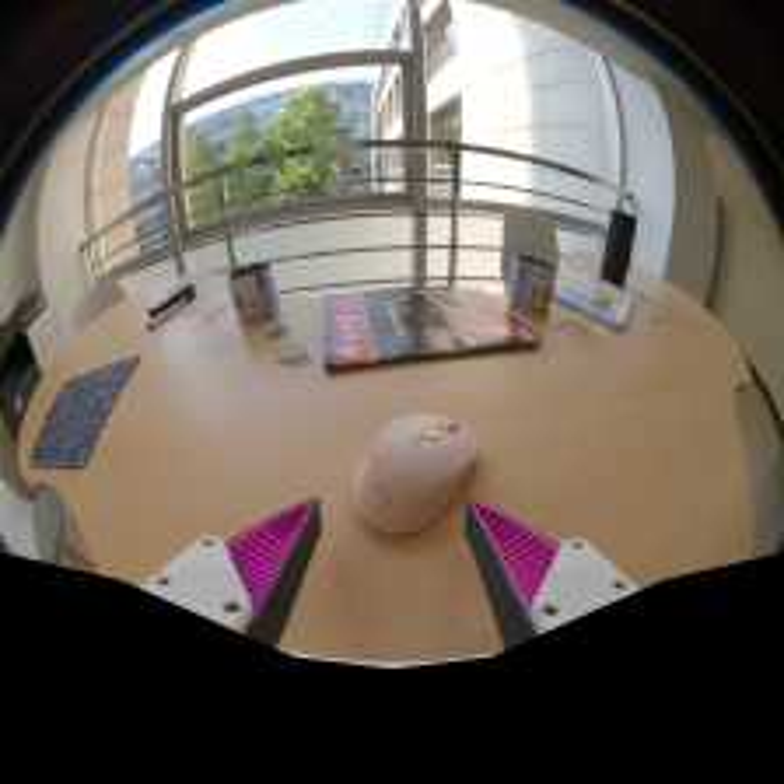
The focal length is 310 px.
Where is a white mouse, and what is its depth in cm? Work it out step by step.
Pixel: (418, 463)
Endpoints: (375, 447), (448, 496)
Span in pixels = √((448 - 375)² + (496 - 447)²) = 88 px
Real span ≈ 6.1 cm
Depth = focal length × real span / span in pixels = 310 × 6.1 / 88 = 21.5 cm
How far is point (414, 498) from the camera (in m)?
0.19
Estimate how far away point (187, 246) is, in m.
1.45
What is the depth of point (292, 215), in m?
1.48
